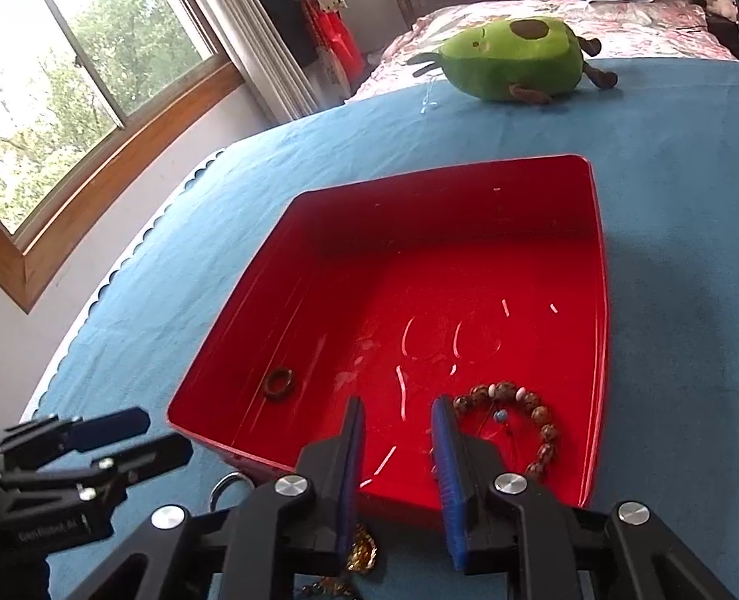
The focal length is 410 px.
> how far away is the spot at (586, 254) from the camera in this shot
No need to be exact. Use a full sentence.
The picture puts the spot at (586, 254) at a depth of 261 mm.
> So how much further back is the spot at (145, 117) than the spot at (386, 389), then? No need to be exact. Use a full sentence.
The spot at (145, 117) is farther from the camera than the spot at (386, 389) by 1153 mm.
> How far off is the spot at (425, 327) from whoever took this picture? No need to be exact. Use a full sentence.
The picture puts the spot at (425, 327) at a depth of 285 mm.
> How much extra depth does the spot at (635, 16) have over the spot at (577, 173)? No need to be exact. Use a full sentence.
The range offset of the spot at (635, 16) beyond the spot at (577, 173) is 1022 mm.
> What's the camera depth reading for the spot at (403, 78)? No need to be exact. Use a full sentence.
The spot at (403, 78) has a depth from the camera of 1613 mm.
> If I drew a straight line from the spot at (403, 78) to the spot at (386, 389), how long would it be? No need to be exact. Use a full sentence.
Between the spot at (403, 78) and the spot at (386, 389), the distance is 1709 mm.
> Calculate the distance from the spot at (586, 254) to the spot at (577, 173). No need to be exact. Use a full sentence.
The straight-line distance between the spot at (586, 254) and the spot at (577, 173) is 60 mm.
